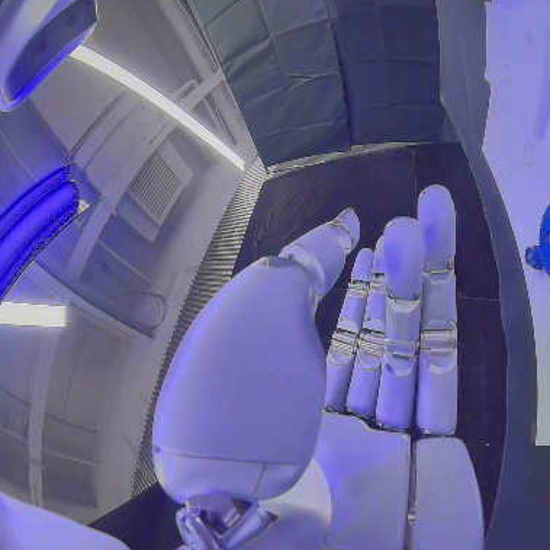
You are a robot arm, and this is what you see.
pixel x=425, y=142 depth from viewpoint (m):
0.96
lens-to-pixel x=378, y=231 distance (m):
0.82
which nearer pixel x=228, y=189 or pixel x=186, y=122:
pixel x=186, y=122
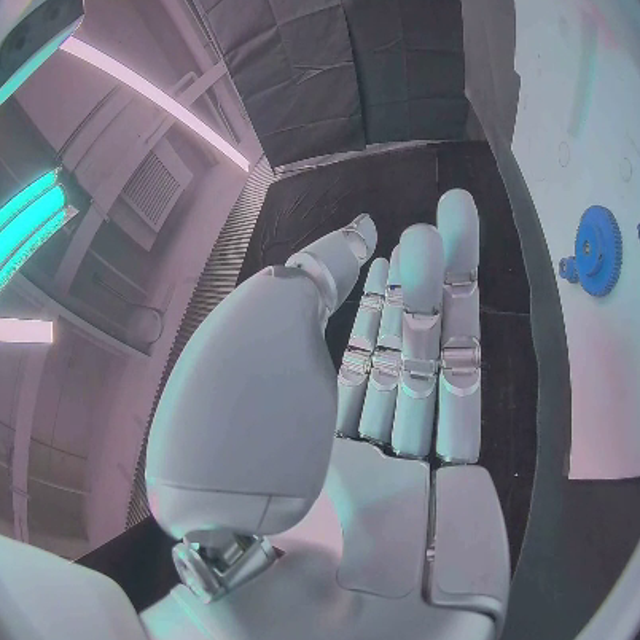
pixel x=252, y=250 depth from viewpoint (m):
1.18
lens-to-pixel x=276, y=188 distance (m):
1.38
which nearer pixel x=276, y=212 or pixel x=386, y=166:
pixel x=386, y=166
